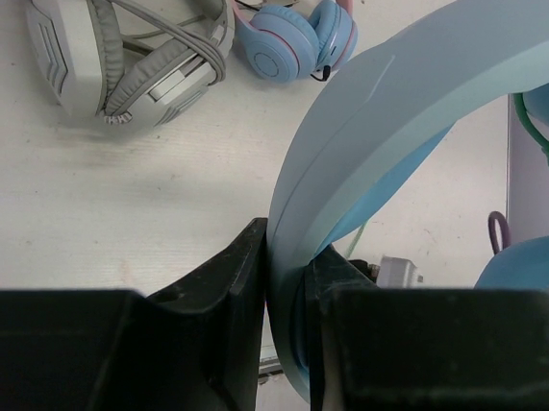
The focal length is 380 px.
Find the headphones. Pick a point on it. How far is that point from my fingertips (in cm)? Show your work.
Where the fingertips would meet: at (286, 226), depth: about 14.9 cm
Headphones: at (80, 43), depth: about 28.5 cm
Ahead = object depth - fingertip depth = 28.5 - 14.9 = 13.6 cm
Right of the fingertips: about -16.2 cm
Down from the fingertips: about -12.4 cm
Distance = sqrt(ahead^2 + right^2 + down^2) = sqrt(13.6^2 + (-16.2)^2 + (-12.4)^2) = 24.5 cm
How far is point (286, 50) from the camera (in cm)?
40.2
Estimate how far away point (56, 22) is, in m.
0.28
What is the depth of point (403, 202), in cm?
59.6
